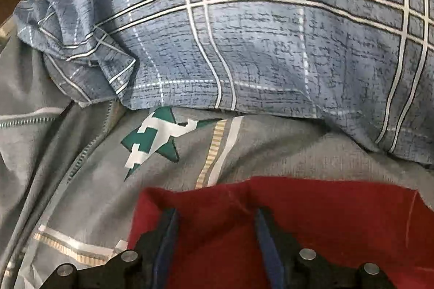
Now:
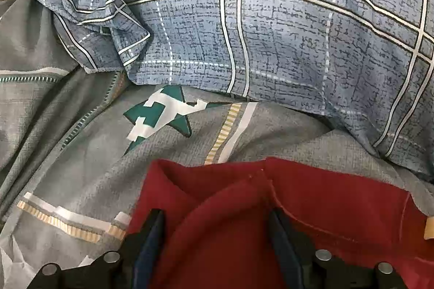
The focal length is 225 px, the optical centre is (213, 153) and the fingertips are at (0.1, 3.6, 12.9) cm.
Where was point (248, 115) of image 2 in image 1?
[234, 132]
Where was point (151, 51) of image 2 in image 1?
[140, 76]
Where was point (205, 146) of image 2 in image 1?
[195, 168]
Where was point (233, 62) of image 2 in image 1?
[216, 77]
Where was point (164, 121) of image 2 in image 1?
[157, 146]
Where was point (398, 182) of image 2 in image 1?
[404, 180]
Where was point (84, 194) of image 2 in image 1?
[91, 223]
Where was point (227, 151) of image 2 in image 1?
[216, 172]
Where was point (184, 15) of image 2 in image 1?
[160, 37]
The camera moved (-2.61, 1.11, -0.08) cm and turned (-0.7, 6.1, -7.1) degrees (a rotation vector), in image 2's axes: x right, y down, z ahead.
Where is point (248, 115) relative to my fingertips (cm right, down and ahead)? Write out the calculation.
In image 1: (234, 132)
Lens distortion: small
Corrected for the turn = (234, 132) rotated by (0.7, -6.1, 7.1) degrees = (213, 131)
Disparity in x = 213 - 248 = -35 px
Pixels from centre = 213 - 213 = 0 px
Depth = (focal length × move right - pixels from centre × move ahead) / disparity = (225 × (-2.61) - 0 × (-0.08)) / (-35) = (-587.25 - 0) / (-35) = -587.25 / (-35) = 16.8 cm
Right of the camera = (x - centre x) × depth / focal length = (248 - 213) × 16.8 / 225 = 2.6 cm
Down from the camera = (y - centre y) × depth / focal length = (115 - 153) × 16.8 / 225 = -2.8 cm
Offset = (right, down, depth) - fingertips = (2.6, -2.8, 16.8) - (0.1, 3.6, 12.9) = (2.5, -6.4, 3.9) cm
Between the fingers? no
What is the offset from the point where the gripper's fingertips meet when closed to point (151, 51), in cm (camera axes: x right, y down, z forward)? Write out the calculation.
In image 1: (140, 76)
Lens distortion: significant, but it mostly cancels in the depth
Corrected for the turn = (140, 76) rotated by (0.7, -6.1, 7.1) degrees = (123, 59)
Disparity in x = 123 - 151 = -28 px
Pixels from centre = 123 - 213 = -90 px
Depth = (focal length × move right - pixels from centre × move ahead) / disparity = (225 × (-2.61) - (-90) × (-0.08)) / (-28) = (-587.25 - 7.2) / (-28) = -594.45 / (-28) = 21.2 cm
Right of the camera ≈ -6.5 cm
Down from the camera ≈ -10.6 cm
Offset = (right, down, depth) - fingertips = (-6.5, -10.6, 21.2) - (0.1, 3.6, 12.9) = (-6.6, -14.2, 8.3) cm
Between the fingers? no
